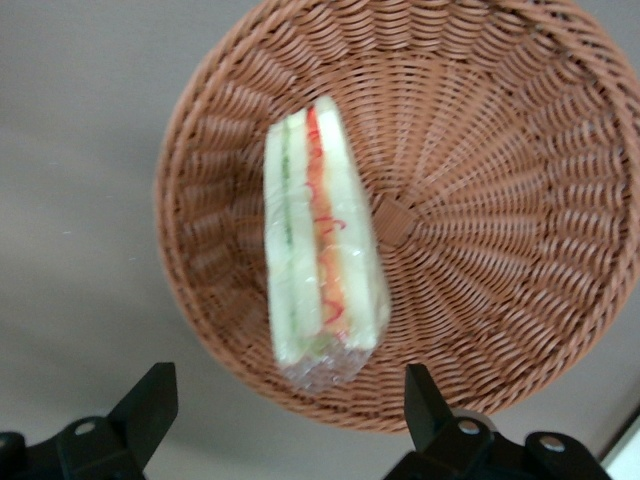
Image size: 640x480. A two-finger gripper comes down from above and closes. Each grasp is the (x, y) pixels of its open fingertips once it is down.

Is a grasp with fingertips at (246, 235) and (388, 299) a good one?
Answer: No

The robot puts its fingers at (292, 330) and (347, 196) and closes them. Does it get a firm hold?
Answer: No

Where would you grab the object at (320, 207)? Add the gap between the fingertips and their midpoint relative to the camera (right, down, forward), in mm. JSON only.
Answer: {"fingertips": [[248, 292], [392, 241]], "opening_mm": 78, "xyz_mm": [-2, 11, 194]}

